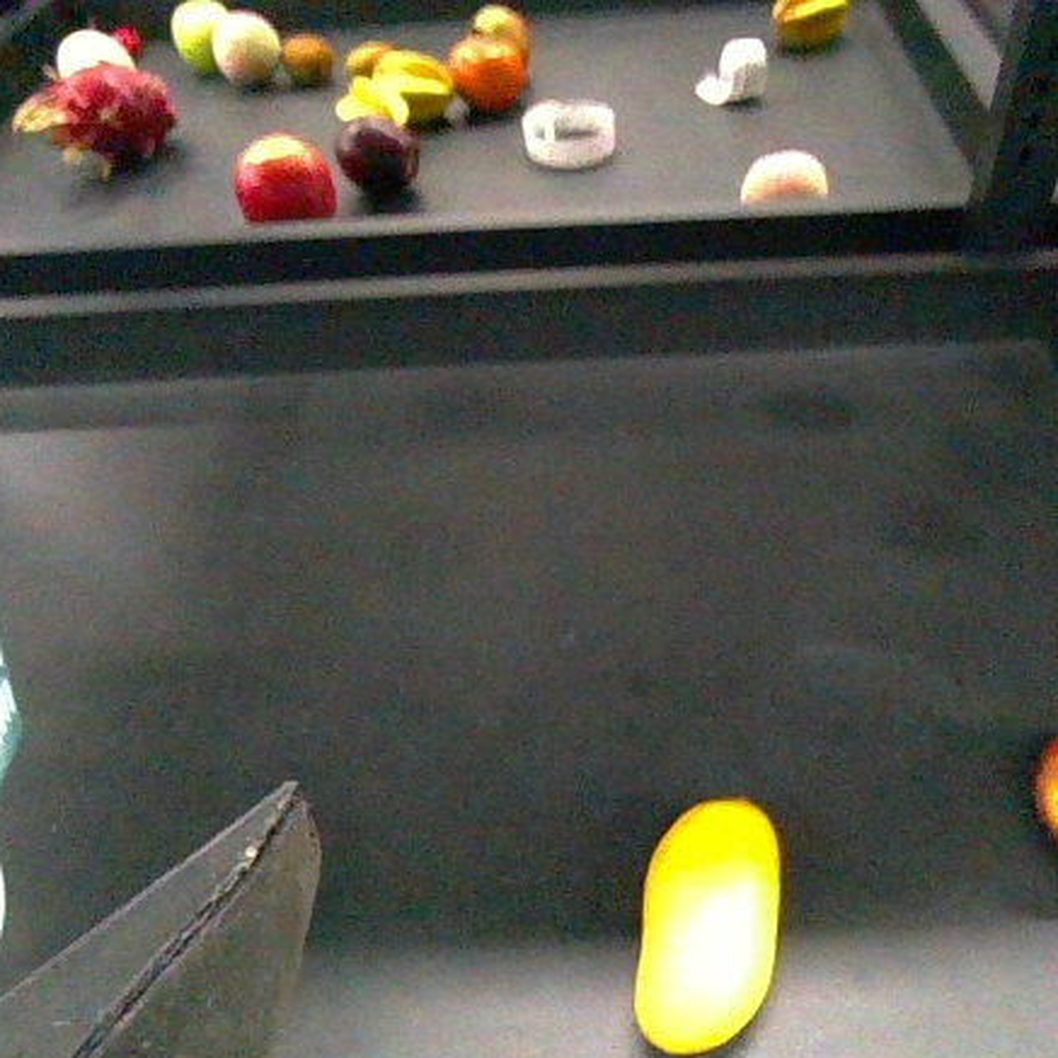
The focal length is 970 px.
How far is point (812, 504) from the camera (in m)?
0.66
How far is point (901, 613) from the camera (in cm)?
59.0
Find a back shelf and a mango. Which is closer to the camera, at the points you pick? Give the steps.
Back shelf: at (637, 182), depth ~ 95.7 cm
Mango: at (713, 926), depth ~ 42.6 cm
Compare the depths: 42.6 < 95.7
Closer to the camera: mango
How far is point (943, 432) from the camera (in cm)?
69.8
